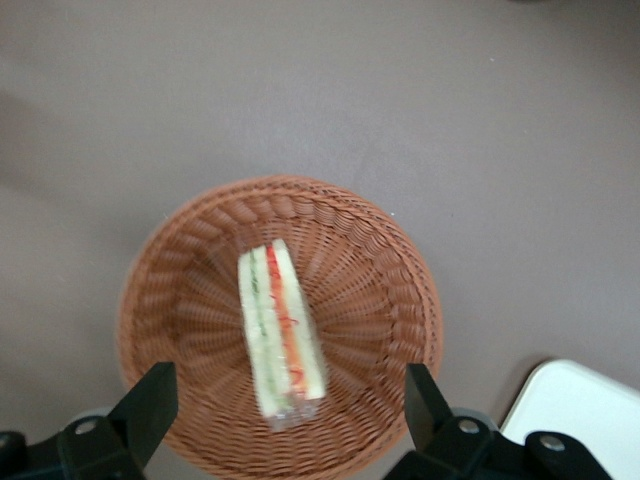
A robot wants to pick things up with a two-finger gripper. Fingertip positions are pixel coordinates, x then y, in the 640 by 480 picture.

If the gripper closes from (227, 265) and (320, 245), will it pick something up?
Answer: No

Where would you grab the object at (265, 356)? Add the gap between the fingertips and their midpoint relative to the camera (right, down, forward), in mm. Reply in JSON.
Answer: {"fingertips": [[232, 372], [337, 336]], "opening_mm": 89, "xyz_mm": [-30, 87, 309]}

